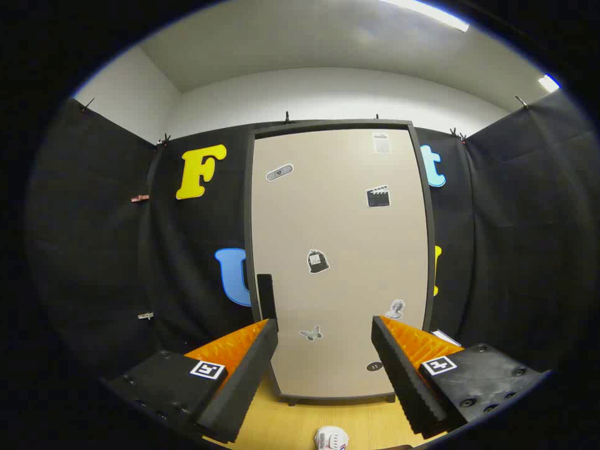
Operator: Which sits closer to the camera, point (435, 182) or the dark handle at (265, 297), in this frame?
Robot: The dark handle at (265, 297) is nearer the lens.
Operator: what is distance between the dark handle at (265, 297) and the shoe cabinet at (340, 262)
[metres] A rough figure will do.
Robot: Around 0.17 m.
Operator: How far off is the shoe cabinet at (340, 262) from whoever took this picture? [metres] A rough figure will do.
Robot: The shoe cabinet at (340, 262) sits about 0.37 m away.
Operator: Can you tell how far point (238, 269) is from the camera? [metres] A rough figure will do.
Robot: Its depth is about 0.83 m.
